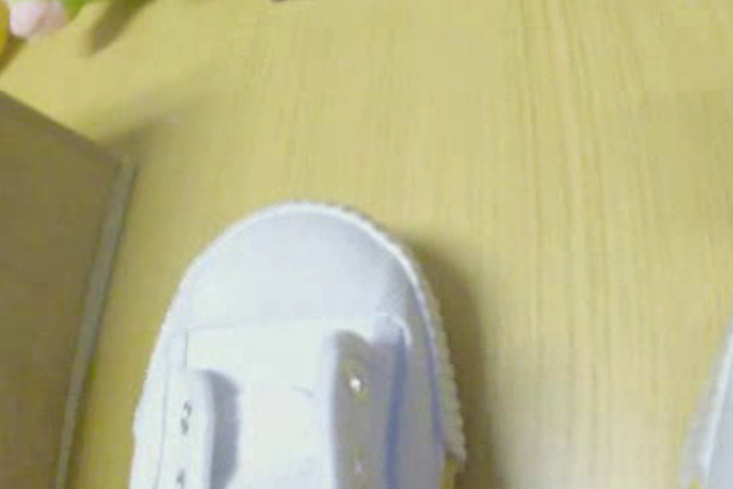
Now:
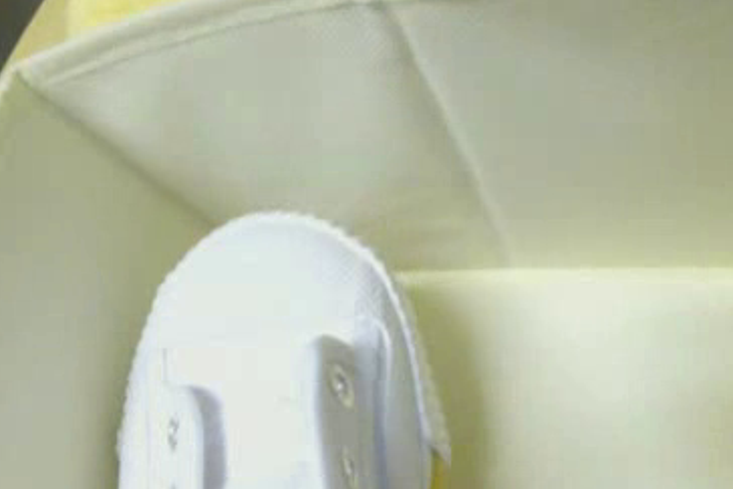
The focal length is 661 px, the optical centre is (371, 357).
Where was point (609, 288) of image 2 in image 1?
hidden
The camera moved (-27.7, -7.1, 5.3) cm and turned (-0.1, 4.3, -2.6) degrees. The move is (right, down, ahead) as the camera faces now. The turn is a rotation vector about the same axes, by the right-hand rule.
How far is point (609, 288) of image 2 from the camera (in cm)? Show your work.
Match in image 1: hidden, so can't triangulate
Estimated depth ≈ 23.3 cm
